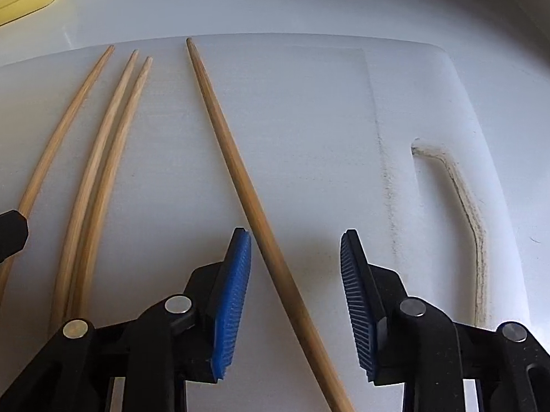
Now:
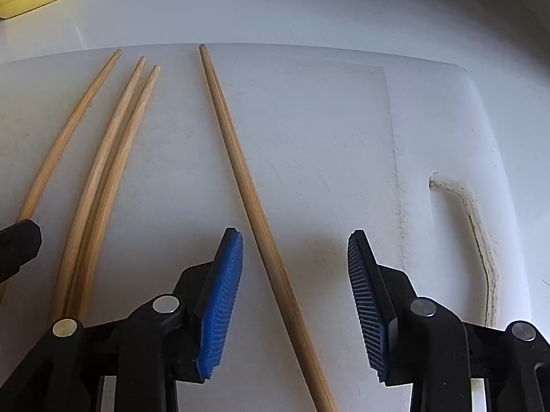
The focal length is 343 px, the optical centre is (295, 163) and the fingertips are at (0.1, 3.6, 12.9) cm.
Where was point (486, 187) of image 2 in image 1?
[468, 153]
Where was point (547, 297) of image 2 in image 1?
[538, 254]
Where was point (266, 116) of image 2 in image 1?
[252, 98]
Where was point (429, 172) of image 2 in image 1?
[411, 140]
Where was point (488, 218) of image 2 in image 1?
[472, 180]
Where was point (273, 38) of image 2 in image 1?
[256, 30]
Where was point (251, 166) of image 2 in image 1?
[238, 144]
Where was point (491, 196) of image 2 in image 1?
[473, 161]
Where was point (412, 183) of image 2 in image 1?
[395, 149]
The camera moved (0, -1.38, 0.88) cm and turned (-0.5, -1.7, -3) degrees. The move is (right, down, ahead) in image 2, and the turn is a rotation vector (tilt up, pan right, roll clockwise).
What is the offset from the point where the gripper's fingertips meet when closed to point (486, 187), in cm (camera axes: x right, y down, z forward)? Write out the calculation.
Same point in image 1: (468, 153)
Lens distortion: too large to triangulate
Depth ≈ 14.7 cm
Right of the camera ≈ 9.3 cm
Down from the camera ≈ 1.1 cm
Offset = (right, down, depth) - fingertips = (9.3, 1.1, 14.7) - (0.1, 3.6, 12.9) = (9.2, -2.5, 1.8) cm
If I closed now, would that point be between the fingertips? no
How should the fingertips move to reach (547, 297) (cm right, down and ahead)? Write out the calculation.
Same point in image 1: (538, 254)
Lens distortion: too large to triangulate
Depth ≈ 12.2 cm
Right of the camera ≈ 12.1 cm
Down from the camera ≈ 6.4 cm
Offset = (right, down, depth) - fingertips = (12.1, 6.4, 12.2) - (0.1, 3.6, 12.9) = (12.0, 2.8, -0.7) cm
If I closed now, would that point be between the fingertips? no
